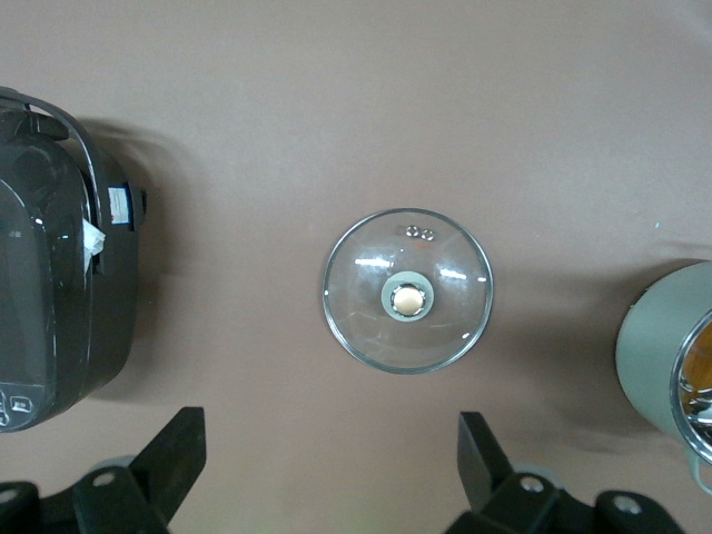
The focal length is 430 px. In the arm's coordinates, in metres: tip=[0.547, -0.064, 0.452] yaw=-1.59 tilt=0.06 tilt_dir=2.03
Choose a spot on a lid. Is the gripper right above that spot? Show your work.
Lid: at (408, 290)
Spot straight below the gripper: (370, 277)
Gap right in the picture ≈ 0.052 m
Gap up in the picture ≈ -0.010 m
Picture right, in the arm's axes = (cos(yaw), sin(yaw)) = (cos(-1.59), sin(-1.59)) = (-0.019, -1.000)
Picture up, in the arm's axes = (-sin(yaw), cos(yaw)) = (1.000, -0.019)
Move = gap right × picture right + gap up × picture up = 0.052 × (-0.019, -1.000) + (-0.010) × (1.000, -0.019) = (-0.011, -0.052) m
New position = tip + move = (0.547, -0.064) + (-0.011, -0.052) = (0.536, -0.116) m
Length of the move = √((-0.011)² + (-0.052)²) = 0.053 m
Lined up (within 0.02 m)? 0.053 ≥ 0.02, so no
